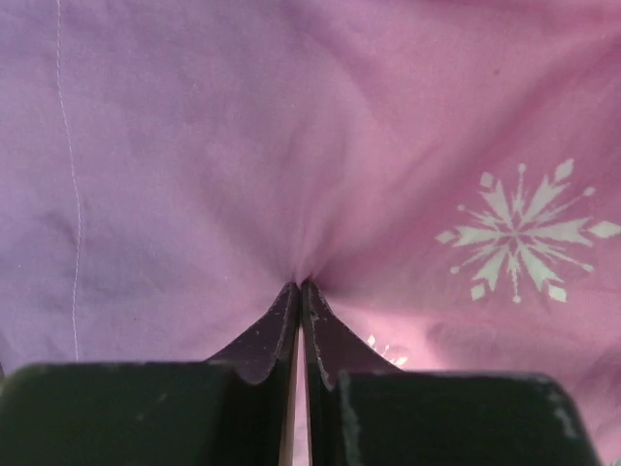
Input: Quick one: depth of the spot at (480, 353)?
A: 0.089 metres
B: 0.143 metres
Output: B
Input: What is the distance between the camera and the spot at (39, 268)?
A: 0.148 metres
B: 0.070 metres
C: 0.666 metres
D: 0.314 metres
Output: A
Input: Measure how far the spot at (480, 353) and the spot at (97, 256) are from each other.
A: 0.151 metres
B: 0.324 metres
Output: A
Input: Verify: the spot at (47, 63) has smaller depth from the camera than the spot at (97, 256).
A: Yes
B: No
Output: A
